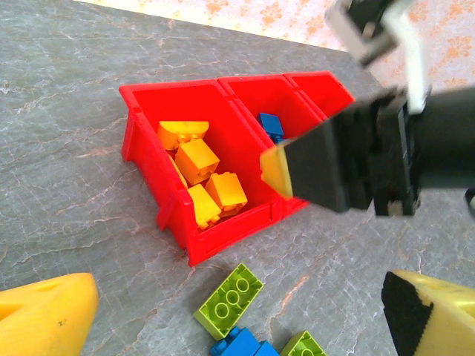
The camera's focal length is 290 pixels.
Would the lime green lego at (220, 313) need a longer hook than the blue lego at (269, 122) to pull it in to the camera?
No
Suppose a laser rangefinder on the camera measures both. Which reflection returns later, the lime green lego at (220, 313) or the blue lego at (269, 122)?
The blue lego
